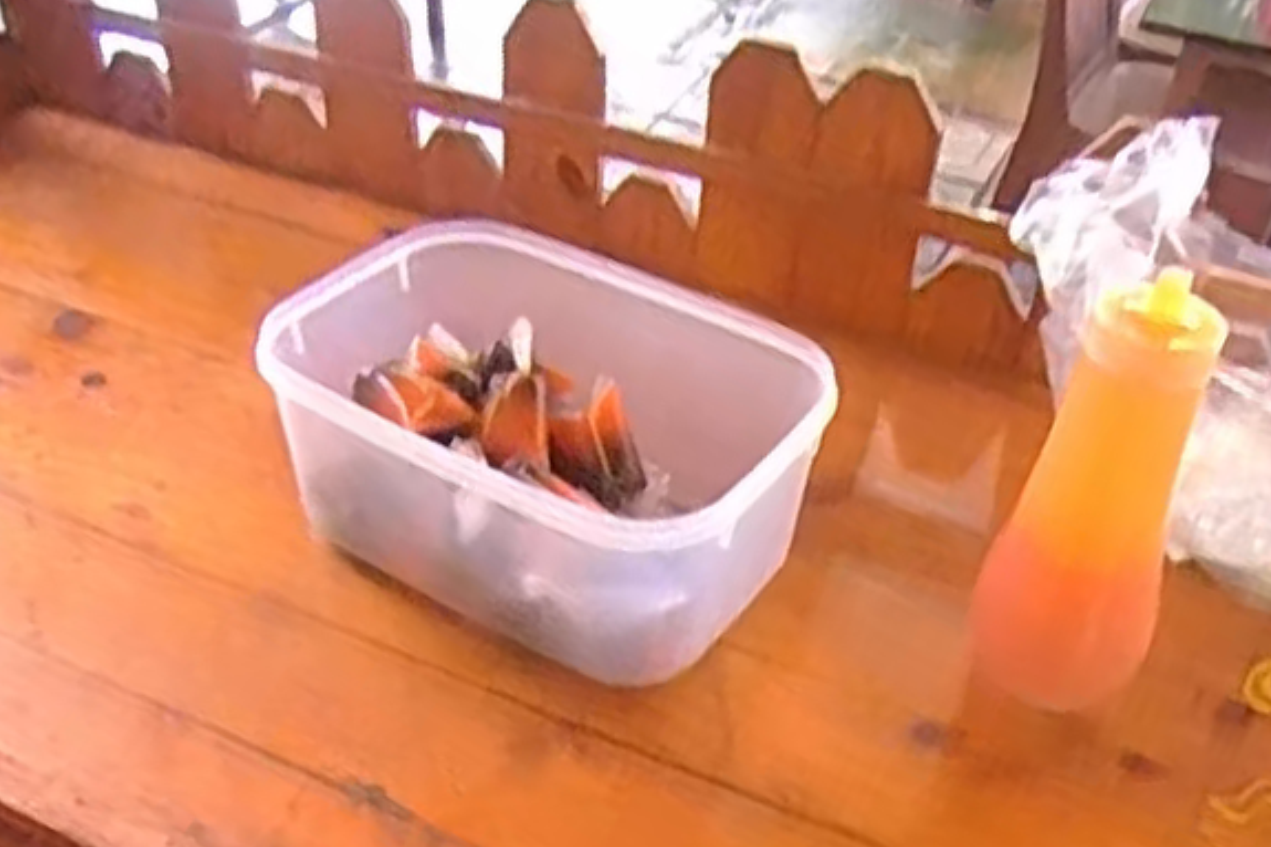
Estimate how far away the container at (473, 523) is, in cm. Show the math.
Edge pixels: (259, 325), (794, 539)
True size: about 26.0 cm
Size in pixels = sqrt((794 - 259)^2 + (539 - 325)^2) = 576 px
Focal length: about 1340 px
Depth = focal length * true size / size in pixels = 1340 * 26.0 / 576 = 60.5 cm
